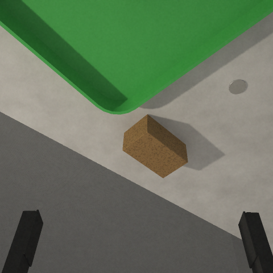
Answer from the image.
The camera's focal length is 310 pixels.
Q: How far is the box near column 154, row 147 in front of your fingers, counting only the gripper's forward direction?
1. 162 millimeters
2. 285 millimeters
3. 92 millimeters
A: 2
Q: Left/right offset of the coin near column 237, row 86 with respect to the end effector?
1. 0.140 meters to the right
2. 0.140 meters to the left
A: 1
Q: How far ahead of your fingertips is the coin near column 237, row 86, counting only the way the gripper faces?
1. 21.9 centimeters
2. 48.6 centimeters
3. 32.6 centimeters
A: 3
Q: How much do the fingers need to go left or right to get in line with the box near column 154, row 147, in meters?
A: 0.020 meters to the right
